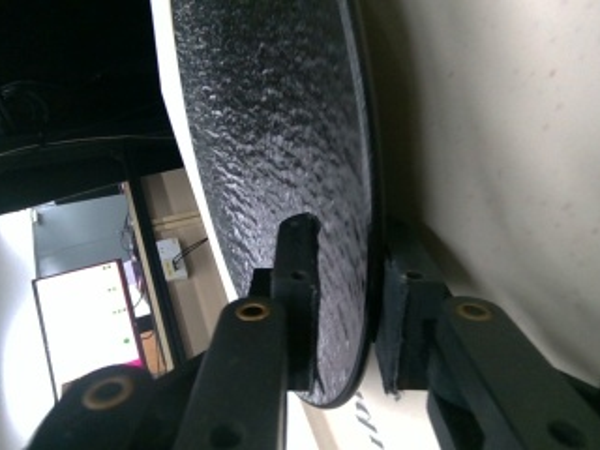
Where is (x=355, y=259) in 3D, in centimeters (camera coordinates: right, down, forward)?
(1.3, 0.8, 9.3)

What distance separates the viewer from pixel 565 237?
70 millimetres

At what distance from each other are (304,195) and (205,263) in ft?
4.843

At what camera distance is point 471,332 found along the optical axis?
63 millimetres

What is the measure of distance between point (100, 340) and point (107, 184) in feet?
2.224

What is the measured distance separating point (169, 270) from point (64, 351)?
1.968 ft

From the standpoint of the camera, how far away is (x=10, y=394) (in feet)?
9.801

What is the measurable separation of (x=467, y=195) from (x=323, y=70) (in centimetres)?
4.4

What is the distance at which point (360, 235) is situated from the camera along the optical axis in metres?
0.090

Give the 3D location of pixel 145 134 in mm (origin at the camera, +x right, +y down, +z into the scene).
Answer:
(-556, -328, 1457)

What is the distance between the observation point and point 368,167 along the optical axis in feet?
0.274

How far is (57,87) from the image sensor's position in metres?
1.425

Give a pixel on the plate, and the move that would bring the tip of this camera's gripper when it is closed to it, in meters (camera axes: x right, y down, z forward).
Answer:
(276, 141), offset (-0.018, -0.041, 0.049)

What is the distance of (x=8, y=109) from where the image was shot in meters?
1.379

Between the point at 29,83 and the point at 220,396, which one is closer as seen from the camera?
the point at 220,396

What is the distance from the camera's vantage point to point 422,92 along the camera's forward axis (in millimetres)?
93

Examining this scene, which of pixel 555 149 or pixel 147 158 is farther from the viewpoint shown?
pixel 147 158
